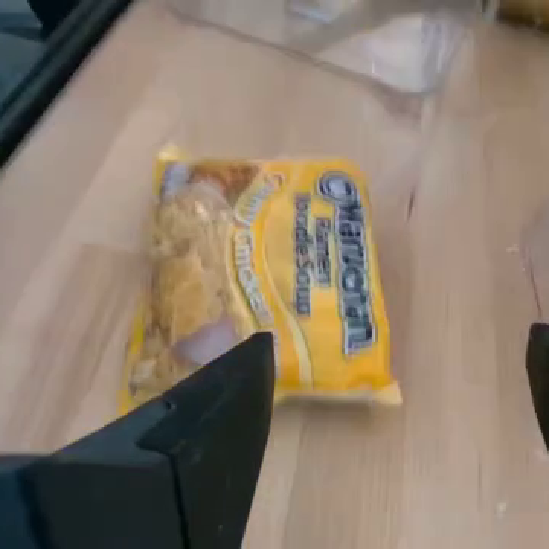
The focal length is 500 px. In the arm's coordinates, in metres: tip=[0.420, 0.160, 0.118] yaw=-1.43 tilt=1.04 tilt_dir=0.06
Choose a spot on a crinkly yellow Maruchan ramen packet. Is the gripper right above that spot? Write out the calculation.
Crinkly yellow Maruchan ramen packet: pixel (264, 258)
Going straight down, the gripper lands at: (329, 501)
Error right in the image ≈ -0.036 m
Error up in the image ≈ 0.086 m
Image right, in the arm's axes = (cos(yaw), sin(yaw)) = (cos(-1.43), sin(-1.43)) = (0.140, -0.990)
Image up, in the arm's axes = (-sin(yaw), cos(yaw)) = (0.990, 0.140)
Move = error right * image right + error up * image up = -0.036 * (0.140, -0.990) + 0.086 * (0.990, 0.140) = (0.080, 0.048) m
Target = tip + move = (0.420, 0.160) + (0.080, 0.048) = (0.500, 0.208) m
Distance to move = sqrt(0.080^2 + 0.048^2) = 0.093 m
Lined up (within 0.02 m)? 0.093 >= 0.02, so no
